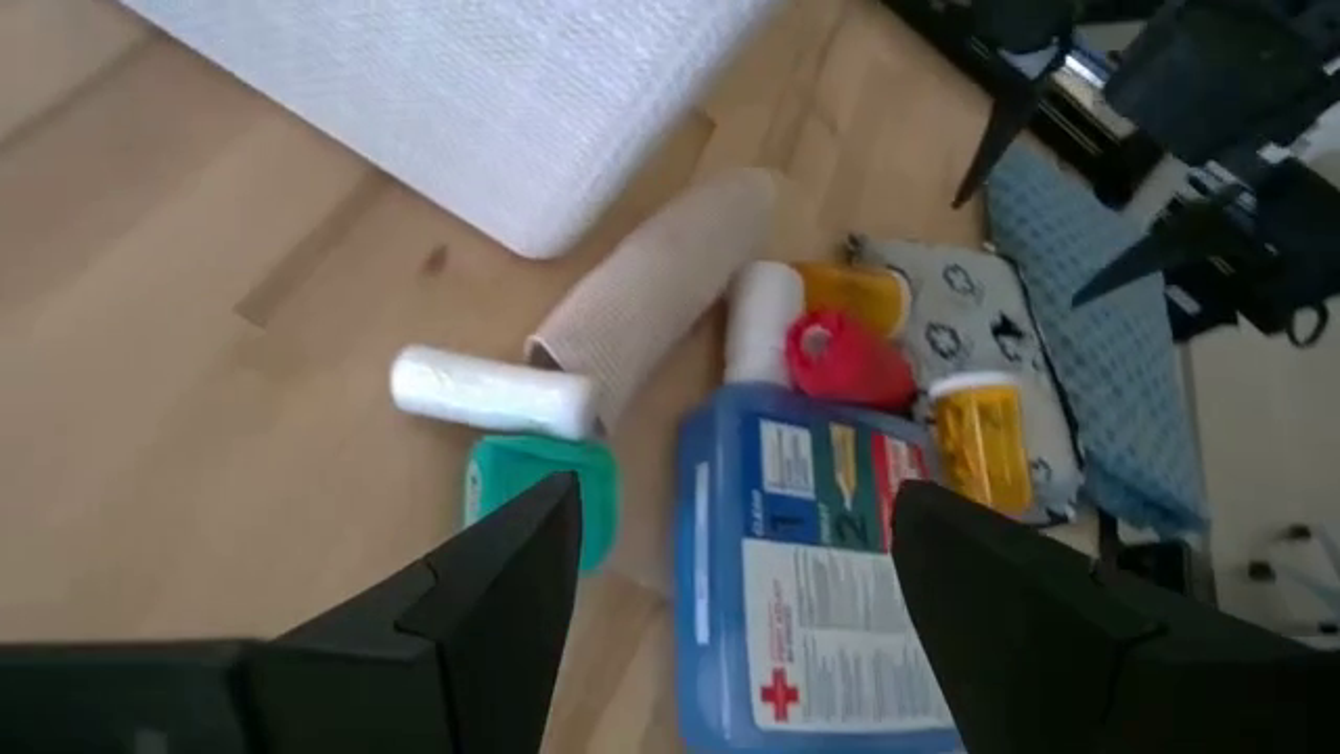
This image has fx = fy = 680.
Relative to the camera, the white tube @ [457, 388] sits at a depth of 25.7 centimeters.
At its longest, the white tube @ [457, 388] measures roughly 8.0 centimeters.
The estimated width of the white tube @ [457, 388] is 2.5 centimeters.
